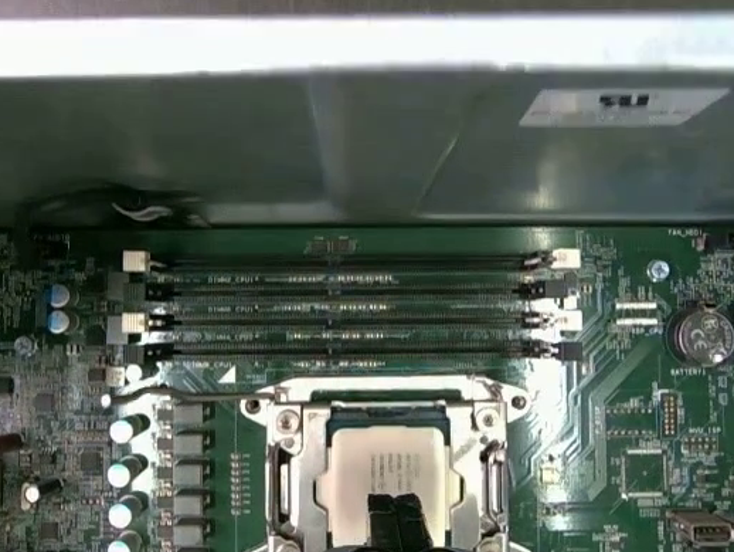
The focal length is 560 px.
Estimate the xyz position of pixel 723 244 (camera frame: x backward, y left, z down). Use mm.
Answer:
(-208, -131, -11)

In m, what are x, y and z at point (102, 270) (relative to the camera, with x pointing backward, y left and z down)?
(-0.200, 0.095, -0.002)

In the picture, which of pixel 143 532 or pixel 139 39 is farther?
pixel 143 532

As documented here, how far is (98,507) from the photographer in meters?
0.193

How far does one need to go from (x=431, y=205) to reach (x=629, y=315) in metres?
0.087

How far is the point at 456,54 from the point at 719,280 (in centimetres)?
19.5

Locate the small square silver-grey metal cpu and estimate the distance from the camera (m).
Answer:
[367,464], 0.189 m

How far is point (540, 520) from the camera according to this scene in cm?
19.8

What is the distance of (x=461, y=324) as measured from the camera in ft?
0.658

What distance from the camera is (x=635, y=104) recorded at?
0.318 ft

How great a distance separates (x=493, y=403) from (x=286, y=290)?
0.083 m

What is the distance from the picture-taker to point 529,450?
0.655ft

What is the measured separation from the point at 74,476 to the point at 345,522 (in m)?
0.098

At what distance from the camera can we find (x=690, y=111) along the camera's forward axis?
10.0cm

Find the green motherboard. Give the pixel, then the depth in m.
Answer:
(639, 413), 0.202 m

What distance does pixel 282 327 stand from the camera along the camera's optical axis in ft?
0.653

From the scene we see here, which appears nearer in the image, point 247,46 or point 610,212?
point 247,46

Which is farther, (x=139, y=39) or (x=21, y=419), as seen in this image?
(x=21, y=419)

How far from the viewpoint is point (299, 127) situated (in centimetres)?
11.2
